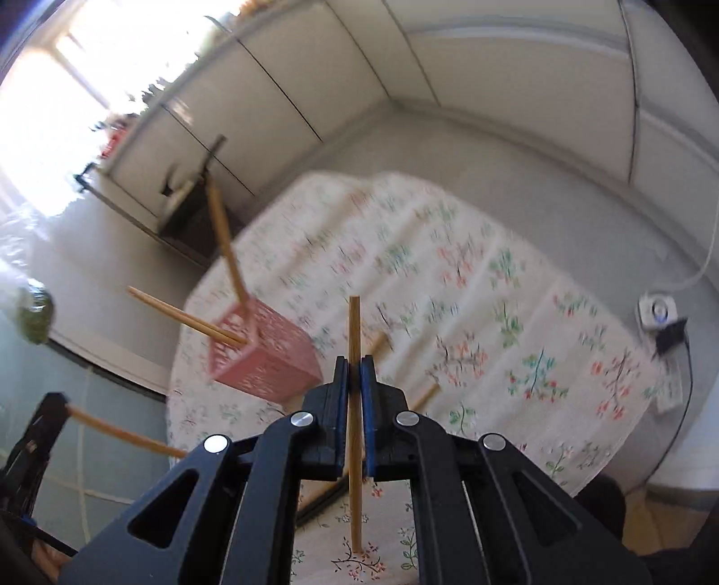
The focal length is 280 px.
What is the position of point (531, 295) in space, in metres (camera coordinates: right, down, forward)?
(0.161, -0.002, 0.216)

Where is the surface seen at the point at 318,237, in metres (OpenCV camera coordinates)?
(-0.056, -0.092, 0.416)

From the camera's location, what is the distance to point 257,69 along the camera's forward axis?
31.18 inches

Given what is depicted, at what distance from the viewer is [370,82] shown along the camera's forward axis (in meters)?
1.00

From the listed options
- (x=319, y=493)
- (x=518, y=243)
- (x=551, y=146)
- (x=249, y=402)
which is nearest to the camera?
(x=319, y=493)

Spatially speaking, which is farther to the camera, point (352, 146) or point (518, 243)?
point (352, 146)

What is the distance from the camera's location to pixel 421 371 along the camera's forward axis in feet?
0.79

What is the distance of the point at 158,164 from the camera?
870 millimetres

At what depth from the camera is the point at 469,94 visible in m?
0.63

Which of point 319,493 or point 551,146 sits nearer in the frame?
point 319,493

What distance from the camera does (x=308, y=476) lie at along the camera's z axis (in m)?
0.06

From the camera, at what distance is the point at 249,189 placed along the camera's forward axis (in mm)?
1157

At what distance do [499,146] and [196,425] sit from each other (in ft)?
3.42

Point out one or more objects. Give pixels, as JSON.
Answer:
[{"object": "chopstick", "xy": [354, 405]}]

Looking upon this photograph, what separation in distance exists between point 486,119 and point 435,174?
0.28 metres

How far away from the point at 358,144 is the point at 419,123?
29.9 cm

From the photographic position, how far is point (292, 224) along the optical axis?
0.48 meters

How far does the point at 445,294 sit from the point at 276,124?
113.3 centimetres
